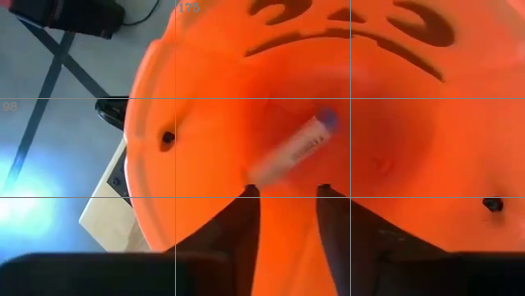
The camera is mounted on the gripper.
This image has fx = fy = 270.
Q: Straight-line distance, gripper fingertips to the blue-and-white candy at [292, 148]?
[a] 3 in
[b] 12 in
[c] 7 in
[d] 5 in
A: d
